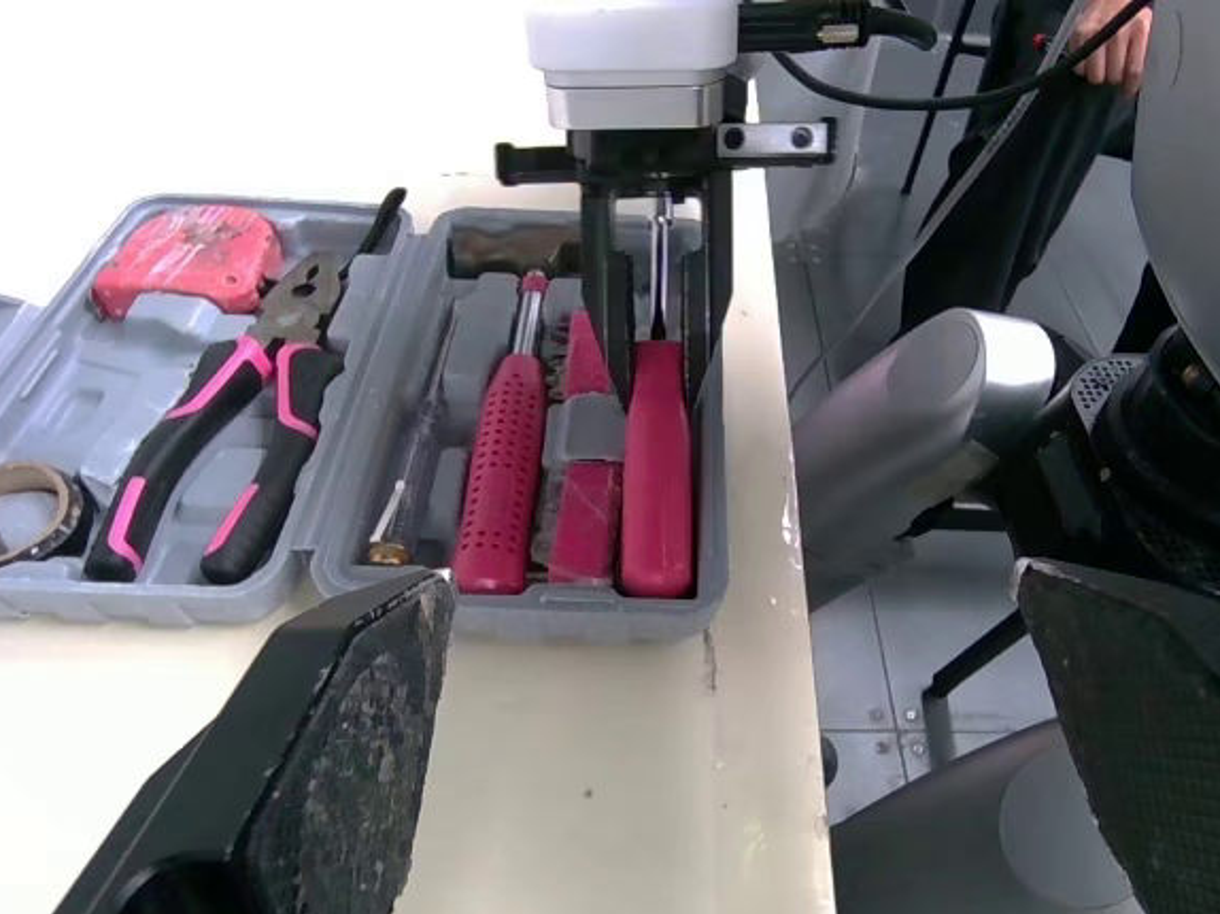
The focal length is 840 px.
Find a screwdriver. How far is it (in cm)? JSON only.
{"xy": [504, 462], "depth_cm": 26.2}
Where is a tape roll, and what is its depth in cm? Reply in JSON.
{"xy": [9, 479], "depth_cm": 24.5}
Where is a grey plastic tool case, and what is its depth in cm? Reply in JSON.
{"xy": [75, 387], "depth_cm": 27.7}
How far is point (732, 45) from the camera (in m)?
0.19
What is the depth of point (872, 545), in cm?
48.6
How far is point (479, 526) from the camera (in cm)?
24.7
